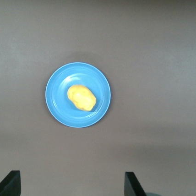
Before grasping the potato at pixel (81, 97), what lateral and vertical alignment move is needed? 0.2 cm to the right, then 5.6 cm up
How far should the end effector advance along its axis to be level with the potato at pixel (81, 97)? 36.0 cm
